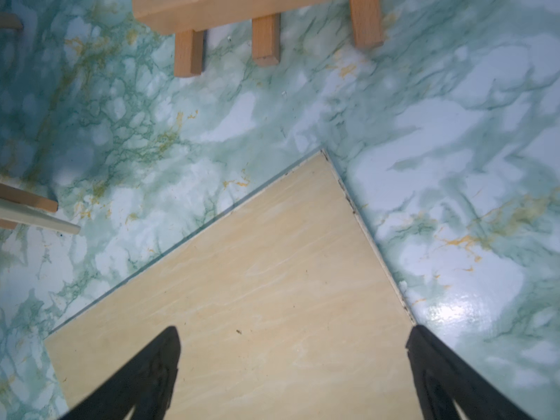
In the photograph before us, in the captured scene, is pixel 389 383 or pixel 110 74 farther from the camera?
pixel 110 74

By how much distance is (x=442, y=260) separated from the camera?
0.161 meters

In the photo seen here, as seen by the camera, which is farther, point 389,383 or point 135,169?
point 135,169

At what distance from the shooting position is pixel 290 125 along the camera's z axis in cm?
19.3

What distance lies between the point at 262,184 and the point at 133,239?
164 mm

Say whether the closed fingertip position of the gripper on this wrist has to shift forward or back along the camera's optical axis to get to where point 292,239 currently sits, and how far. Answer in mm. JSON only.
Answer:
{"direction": "forward", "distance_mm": 96}

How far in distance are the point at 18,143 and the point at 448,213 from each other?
494 mm

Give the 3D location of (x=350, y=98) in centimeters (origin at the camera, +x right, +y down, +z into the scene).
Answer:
(5.4, -7.9, 17.5)

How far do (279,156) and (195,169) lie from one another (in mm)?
87

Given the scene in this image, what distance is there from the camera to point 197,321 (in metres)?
0.232

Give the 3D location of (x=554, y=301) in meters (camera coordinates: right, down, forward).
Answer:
(0.174, 0.054, 0.143)

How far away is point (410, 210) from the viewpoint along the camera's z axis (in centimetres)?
16.6

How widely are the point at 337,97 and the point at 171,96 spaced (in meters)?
0.161

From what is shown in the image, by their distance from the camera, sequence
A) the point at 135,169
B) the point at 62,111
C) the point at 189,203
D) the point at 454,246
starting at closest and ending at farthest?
the point at 454,246 < the point at 189,203 < the point at 135,169 < the point at 62,111

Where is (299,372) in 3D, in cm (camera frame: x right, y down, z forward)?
(1.7, 12.7, 19.9)

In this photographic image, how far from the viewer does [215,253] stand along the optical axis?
219 millimetres

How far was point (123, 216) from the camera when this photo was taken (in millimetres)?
265

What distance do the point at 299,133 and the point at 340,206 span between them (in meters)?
0.065

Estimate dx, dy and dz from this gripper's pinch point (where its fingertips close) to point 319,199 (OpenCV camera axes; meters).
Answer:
(0.027, -0.057, 0.085)

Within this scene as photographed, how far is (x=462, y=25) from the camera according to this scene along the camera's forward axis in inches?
5.83

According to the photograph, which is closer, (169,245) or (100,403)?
(100,403)

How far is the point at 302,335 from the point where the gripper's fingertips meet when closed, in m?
0.111

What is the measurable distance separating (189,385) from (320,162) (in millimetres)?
242

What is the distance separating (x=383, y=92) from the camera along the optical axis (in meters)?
0.167

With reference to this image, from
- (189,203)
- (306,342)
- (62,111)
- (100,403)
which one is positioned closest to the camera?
(100,403)

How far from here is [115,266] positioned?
0.901 ft

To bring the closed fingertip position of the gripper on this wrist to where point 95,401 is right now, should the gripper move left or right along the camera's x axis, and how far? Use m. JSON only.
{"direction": "left", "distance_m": 0.052}
